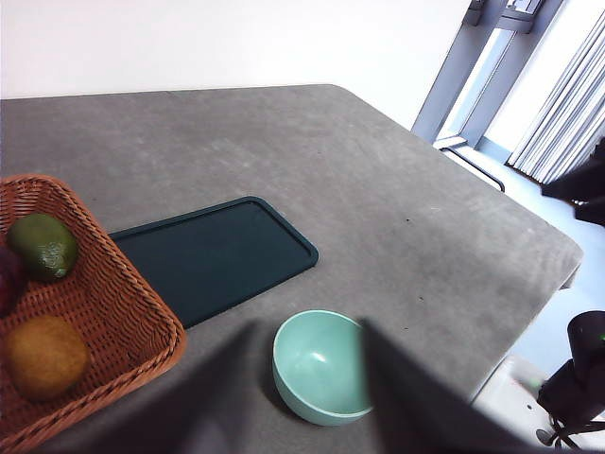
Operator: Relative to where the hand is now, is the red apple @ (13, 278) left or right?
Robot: left
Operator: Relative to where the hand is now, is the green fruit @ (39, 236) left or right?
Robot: left
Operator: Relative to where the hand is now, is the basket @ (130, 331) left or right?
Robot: left
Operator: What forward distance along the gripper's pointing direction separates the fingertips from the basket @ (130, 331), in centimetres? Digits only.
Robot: 24.6
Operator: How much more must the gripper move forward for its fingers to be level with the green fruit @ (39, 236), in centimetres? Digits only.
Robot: 28.7
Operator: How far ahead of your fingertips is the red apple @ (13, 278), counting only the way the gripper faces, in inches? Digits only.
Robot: 9.5
